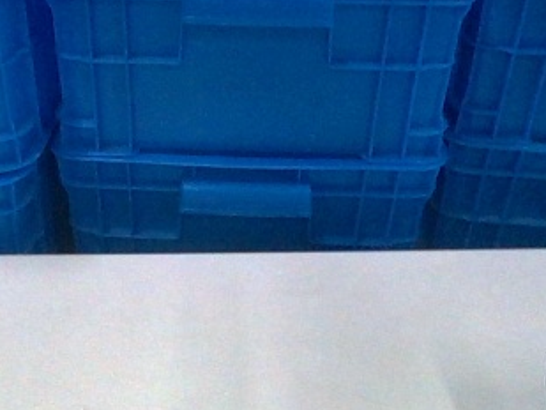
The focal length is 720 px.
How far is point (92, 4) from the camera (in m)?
0.50
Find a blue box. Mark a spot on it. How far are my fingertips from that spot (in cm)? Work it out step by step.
Where the fingertips would meet: at (274, 342), depth ≈ 10.0 cm
Blue box: at (280, 52), depth ≈ 51.5 cm
Forward = object depth − fingertip depth = 51.5 − 10.0 = 41.5 cm
Right of the fingertips ≈ 4.0 cm
Down from the fingertips ≈ -11.5 cm
Distance = √(forward² + right² + down²) = √(41.5² + 4.0² + (-11.5)²) = 43.2 cm
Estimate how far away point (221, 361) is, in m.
0.45
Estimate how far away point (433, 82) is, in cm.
53.2
